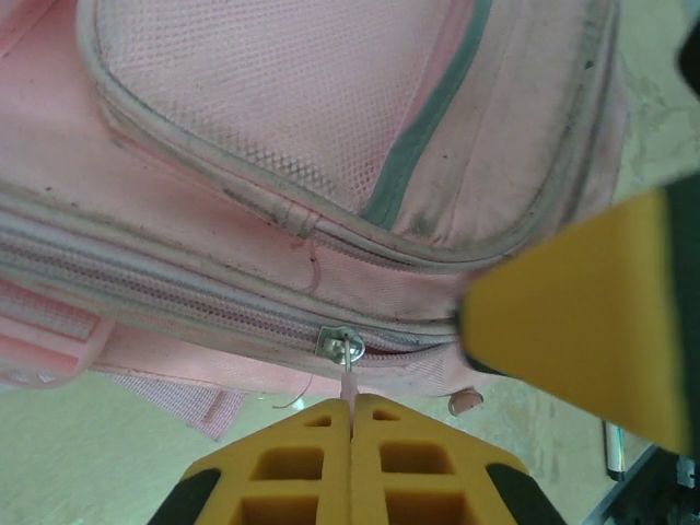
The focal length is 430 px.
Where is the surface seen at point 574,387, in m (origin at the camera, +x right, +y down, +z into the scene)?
(0.035, 0.019, 0.064)

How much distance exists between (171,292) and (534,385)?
0.076m

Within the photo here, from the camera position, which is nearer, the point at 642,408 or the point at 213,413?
the point at 642,408

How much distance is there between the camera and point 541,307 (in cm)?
7.2

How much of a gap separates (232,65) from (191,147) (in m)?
0.025

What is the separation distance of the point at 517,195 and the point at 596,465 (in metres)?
0.271

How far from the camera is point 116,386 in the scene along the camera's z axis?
17.5 cm

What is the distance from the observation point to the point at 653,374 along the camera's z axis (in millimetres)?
56

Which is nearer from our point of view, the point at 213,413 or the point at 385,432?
the point at 385,432

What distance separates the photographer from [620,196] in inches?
13.84

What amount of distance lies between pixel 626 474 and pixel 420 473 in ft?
1.105

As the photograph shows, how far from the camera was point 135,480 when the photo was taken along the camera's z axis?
0.174 metres

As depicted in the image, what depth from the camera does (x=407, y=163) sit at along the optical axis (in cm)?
12.1

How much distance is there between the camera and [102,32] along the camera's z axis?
9.2cm

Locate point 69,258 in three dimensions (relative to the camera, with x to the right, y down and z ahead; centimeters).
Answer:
(-5.8, 0.0, 8.8)

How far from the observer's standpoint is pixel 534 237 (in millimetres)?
135

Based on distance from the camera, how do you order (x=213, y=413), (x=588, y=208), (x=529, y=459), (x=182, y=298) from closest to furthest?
(x=182, y=298), (x=588, y=208), (x=213, y=413), (x=529, y=459)
